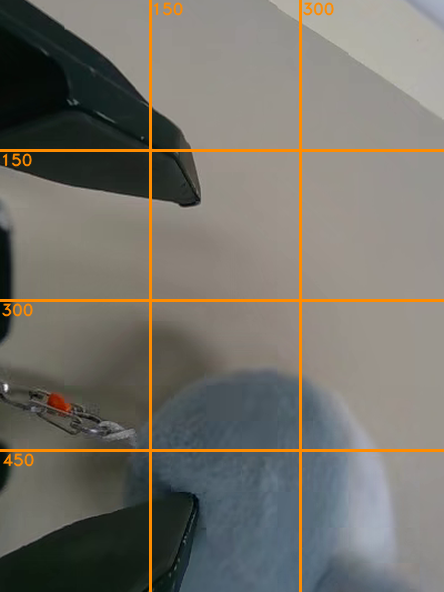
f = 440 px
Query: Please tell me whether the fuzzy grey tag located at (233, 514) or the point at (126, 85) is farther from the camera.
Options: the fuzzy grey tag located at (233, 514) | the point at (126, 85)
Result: the fuzzy grey tag located at (233, 514)
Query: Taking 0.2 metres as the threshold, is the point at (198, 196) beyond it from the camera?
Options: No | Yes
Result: No
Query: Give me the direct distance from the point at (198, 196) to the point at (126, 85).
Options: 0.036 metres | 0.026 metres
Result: 0.036 metres
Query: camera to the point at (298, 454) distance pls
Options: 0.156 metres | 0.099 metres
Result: 0.099 metres
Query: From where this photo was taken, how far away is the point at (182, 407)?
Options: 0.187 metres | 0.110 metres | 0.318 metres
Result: 0.110 metres
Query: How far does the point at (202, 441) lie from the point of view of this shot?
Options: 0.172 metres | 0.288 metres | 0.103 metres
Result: 0.103 metres
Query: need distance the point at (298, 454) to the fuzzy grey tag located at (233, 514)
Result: 0.020 metres
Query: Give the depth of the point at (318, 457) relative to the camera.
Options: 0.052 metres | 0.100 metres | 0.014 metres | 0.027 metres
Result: 0.100 metres
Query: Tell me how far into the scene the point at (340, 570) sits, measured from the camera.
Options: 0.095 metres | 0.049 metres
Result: 0.095 metres
